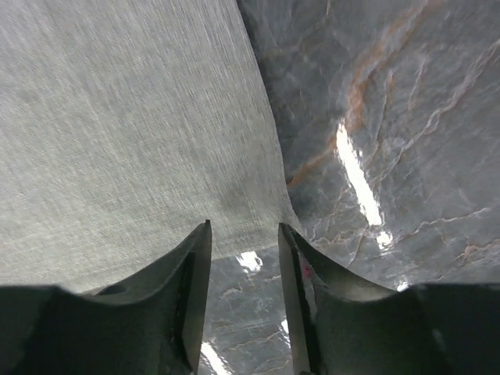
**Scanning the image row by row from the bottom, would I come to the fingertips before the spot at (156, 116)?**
Yes.

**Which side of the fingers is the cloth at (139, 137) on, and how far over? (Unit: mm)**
Left: 55 mm.

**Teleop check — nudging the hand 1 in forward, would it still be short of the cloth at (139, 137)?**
Yes.

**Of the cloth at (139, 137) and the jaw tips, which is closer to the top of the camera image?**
The cloth at (139, 137).

